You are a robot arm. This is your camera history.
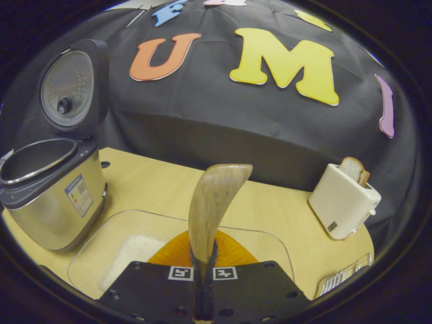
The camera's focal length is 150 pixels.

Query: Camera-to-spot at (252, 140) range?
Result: roughly 49.7cm
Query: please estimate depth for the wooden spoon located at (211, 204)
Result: roughly 8.2cm
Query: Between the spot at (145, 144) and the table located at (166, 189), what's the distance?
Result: roughly 32.1cm
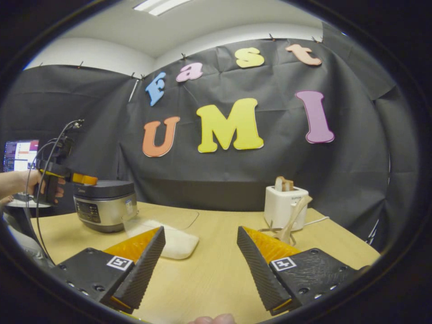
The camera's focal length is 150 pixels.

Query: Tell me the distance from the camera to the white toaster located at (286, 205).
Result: roughly 45.9cm
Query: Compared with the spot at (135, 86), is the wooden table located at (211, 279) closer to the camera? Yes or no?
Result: yes
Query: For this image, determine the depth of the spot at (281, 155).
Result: roughly 69.6cm
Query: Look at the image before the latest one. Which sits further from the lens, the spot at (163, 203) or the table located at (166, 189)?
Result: the table located at (166, 189)
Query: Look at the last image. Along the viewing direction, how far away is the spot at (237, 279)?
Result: roughly 21.8cm
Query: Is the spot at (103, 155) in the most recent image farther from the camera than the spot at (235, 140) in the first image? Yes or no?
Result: yes
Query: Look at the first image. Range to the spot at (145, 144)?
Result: roughly 57.7cm
